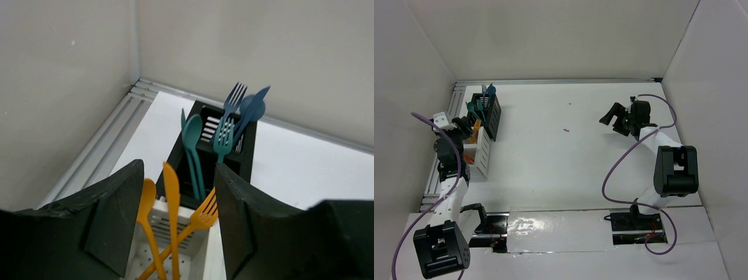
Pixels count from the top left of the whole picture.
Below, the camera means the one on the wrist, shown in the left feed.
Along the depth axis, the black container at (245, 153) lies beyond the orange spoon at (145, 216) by 0.091 m.
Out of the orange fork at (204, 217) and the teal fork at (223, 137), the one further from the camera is the teal fork.
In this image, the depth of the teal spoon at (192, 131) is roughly 0.288 m.
